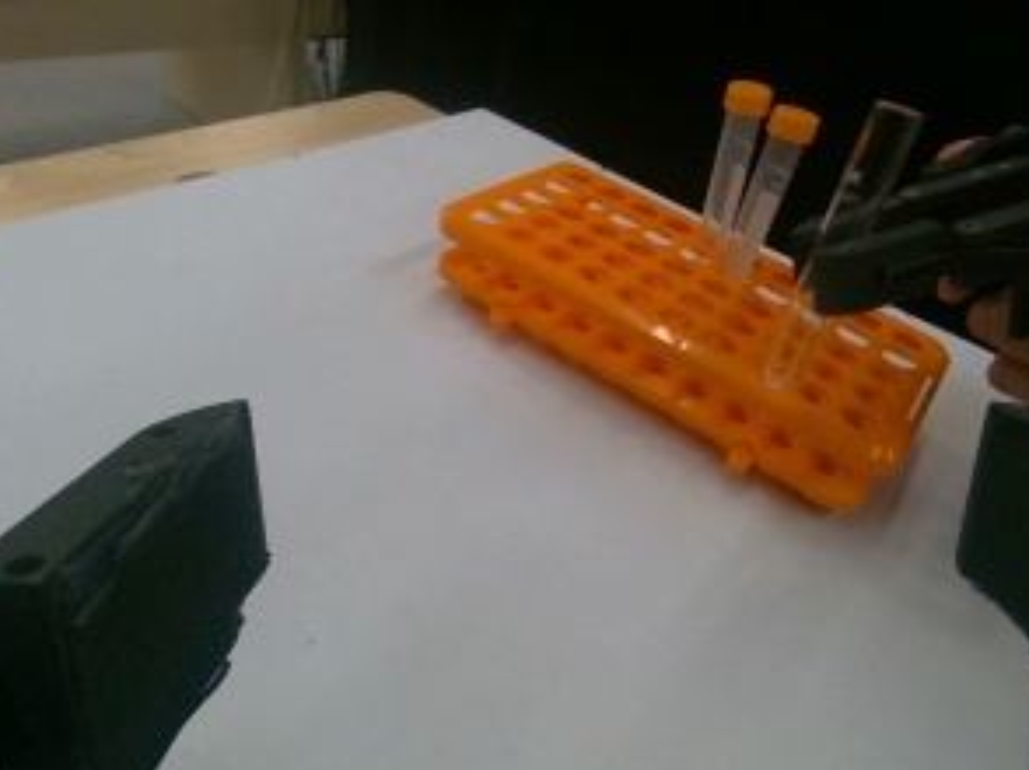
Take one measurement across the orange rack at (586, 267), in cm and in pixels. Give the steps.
Real span ~ 24.2 cm
Edge pixels: (444, 210), (912, 441)
Span in pixels = sqrt((912 - 444)**2 + (441 - 210)**2) = 522 px
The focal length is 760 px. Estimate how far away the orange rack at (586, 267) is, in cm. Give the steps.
Depth = focal length * real span / span in pixels = 760 * 24.2 / 522 = 35.2 cm
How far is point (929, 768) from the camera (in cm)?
25.6
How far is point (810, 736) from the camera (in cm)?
25.6
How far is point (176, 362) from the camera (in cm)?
33.0
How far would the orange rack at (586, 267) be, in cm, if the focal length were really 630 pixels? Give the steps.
Depth = focal length * real span / span in pixels = 630 * 24.2 / 522 = 29.2 cm
